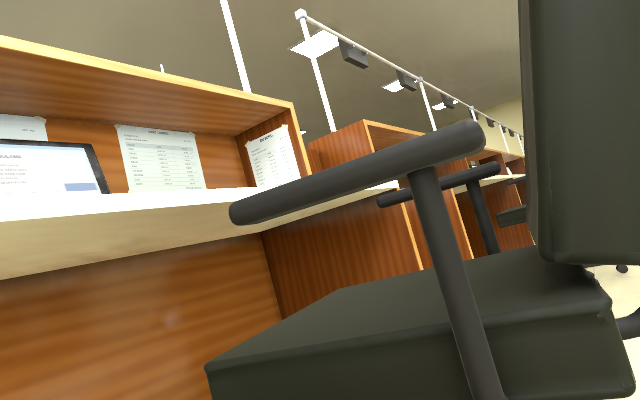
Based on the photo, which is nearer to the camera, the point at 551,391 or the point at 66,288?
the point at 551,391

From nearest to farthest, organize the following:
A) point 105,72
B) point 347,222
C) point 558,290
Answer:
point 558,290
point 105,72
point 347,222

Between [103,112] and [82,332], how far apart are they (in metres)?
0.585

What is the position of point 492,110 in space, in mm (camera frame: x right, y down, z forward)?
(5138, -2666, 12700)

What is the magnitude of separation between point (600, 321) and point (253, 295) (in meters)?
1.316

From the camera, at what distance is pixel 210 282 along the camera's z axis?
4.632ft

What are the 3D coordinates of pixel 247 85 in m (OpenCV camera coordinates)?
(-0.285, -0.451, 1.679)

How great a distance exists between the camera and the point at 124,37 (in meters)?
4.408

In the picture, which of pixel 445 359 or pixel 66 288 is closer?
pixel 445 359

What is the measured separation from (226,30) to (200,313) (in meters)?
4.181

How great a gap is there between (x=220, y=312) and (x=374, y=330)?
1051mm

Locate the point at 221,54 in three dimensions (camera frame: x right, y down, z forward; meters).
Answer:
(-1.223, -1.806, 5.294)

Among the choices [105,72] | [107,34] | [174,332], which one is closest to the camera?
[105,72]

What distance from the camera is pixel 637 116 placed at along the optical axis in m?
0.363

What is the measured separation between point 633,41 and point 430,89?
9384 mm

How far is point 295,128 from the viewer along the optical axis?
1.562 m

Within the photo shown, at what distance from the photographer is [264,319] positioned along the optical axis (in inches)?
61.74

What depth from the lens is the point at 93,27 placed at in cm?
411.6

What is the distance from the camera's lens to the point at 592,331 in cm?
35.7

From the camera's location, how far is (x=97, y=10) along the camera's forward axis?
3.894 m

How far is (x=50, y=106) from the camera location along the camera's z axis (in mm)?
1069

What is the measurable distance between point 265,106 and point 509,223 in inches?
67.91

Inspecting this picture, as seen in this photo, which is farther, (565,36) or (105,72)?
(105,72)
